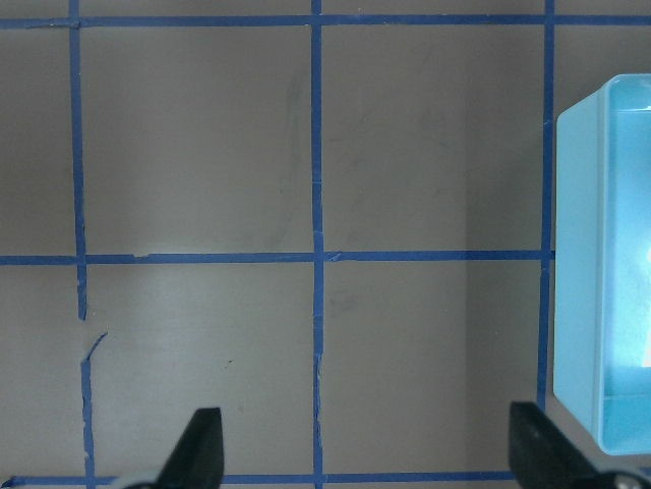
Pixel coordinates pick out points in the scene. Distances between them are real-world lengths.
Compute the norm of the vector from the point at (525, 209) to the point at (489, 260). 64 millimeters
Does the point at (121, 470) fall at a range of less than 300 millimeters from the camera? nope
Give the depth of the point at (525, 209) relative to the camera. 489 millimeters
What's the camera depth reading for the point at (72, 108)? 475 millimeters
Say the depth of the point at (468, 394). 502 millimeters
